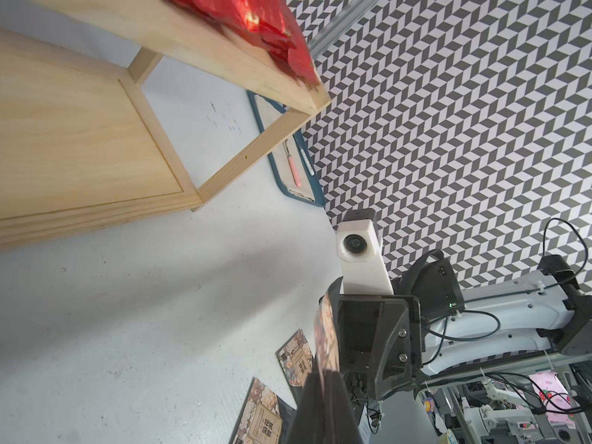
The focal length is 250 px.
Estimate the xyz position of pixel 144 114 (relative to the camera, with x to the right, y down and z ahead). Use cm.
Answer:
(-19.3, -12.7, 34.3)

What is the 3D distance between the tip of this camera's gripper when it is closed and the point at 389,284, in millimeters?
163

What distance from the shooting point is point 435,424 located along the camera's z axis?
0.770 meters

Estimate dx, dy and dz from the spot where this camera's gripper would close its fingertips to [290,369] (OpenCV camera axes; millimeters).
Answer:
(-14, 162, 288)

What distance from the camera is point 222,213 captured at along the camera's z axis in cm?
41.1

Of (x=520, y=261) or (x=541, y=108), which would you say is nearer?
(x=541, y=108)

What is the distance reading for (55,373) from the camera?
7.59 inches

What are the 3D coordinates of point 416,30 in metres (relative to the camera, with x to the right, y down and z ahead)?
(0.318, -0.468, 0.661)

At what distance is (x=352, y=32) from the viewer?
735 millimetres

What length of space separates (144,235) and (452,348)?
464 mm

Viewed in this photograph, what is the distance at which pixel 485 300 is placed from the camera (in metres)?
0.310

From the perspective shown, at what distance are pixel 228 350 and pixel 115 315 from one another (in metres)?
0.133

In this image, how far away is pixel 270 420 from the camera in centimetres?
31.4

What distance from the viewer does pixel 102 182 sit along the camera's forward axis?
265 millimetres

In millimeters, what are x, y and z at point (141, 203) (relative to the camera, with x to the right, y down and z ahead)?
(-167, -17, 284)

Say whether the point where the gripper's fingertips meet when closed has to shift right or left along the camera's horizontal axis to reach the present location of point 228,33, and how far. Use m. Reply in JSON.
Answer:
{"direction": "left", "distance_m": 0.045}

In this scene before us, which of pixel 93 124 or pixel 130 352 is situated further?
pixel 93 124

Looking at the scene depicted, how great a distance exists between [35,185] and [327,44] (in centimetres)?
76.9

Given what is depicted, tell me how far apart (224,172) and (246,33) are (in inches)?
7.44

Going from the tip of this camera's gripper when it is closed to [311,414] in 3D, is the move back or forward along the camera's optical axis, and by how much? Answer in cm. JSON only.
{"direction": "back", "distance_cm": 2.2}

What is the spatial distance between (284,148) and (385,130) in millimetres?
303

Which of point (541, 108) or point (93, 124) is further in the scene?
point (541, 108)

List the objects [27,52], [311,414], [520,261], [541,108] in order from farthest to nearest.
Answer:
[520,261] > [541,108] > [27,52] > [311,414]

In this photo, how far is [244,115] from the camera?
611mm

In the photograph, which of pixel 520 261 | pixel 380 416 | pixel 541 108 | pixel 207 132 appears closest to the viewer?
pixel 207 132

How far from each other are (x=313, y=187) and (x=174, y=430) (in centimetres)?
61.1

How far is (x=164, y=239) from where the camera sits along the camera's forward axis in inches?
12.26
